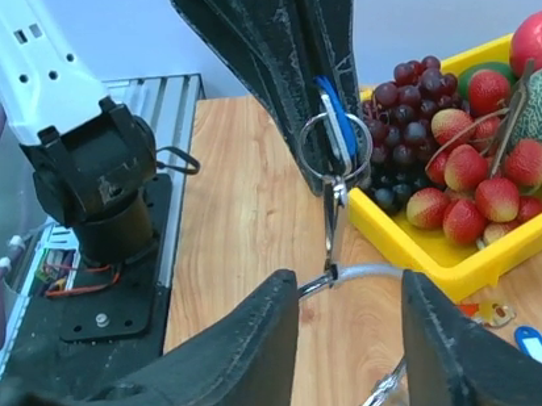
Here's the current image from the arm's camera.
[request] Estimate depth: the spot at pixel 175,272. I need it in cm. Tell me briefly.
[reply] The spot at pixel 175,272 sits 52.0 cm from the camera.
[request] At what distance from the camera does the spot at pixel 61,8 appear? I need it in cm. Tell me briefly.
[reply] The depth of the spot at pixel 61,8 is 71.1 cm.
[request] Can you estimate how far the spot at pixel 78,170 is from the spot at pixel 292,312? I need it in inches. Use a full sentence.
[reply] The spot at pixel 78,170 lies at a distance from the spot at pixel 292,312 of about 13.3 in.
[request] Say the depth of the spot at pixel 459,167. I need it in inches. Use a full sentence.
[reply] Seen from the camera, the spot at pixel 459,167 lies at a depth of 18.2 in.
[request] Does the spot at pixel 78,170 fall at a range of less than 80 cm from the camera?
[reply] Yes
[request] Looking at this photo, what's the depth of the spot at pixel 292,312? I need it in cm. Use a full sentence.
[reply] The camera is separated from the spot at pixel 292,312 by 12.6 cm.
